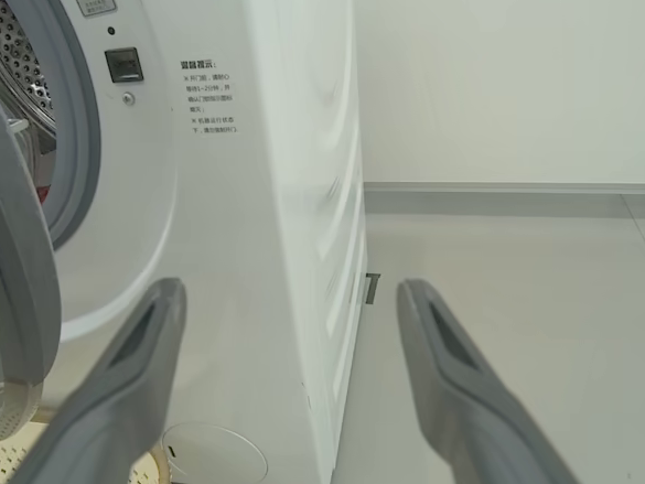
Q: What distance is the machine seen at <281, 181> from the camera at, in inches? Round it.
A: 14 in
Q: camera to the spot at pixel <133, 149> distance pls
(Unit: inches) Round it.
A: 14 in
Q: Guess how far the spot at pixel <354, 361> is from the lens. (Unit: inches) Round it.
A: 29 in
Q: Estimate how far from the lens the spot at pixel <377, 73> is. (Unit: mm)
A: 887 mm
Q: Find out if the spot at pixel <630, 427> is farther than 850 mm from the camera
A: no
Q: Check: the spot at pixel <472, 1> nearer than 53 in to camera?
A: yes
